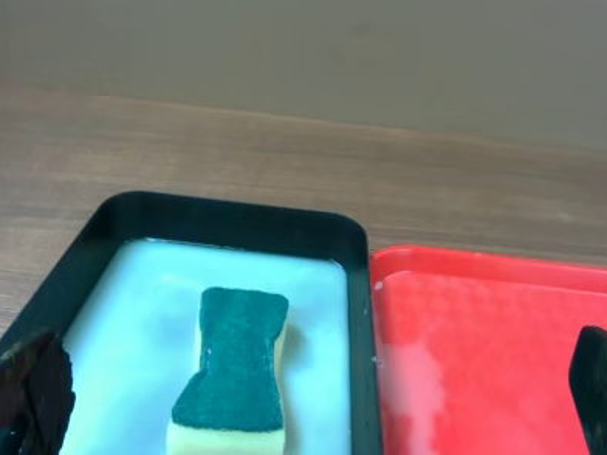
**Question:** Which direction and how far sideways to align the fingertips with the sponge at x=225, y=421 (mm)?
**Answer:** left 44 mm

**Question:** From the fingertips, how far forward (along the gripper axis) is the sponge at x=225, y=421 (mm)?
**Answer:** 86 mm

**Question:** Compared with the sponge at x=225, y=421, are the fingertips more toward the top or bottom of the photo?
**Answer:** top

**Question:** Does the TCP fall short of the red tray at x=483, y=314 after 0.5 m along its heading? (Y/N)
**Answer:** N

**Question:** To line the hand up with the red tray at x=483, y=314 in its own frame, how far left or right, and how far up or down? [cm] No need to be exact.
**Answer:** right 11 cm, down 17 cm

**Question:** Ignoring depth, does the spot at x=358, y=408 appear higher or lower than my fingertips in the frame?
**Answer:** lower

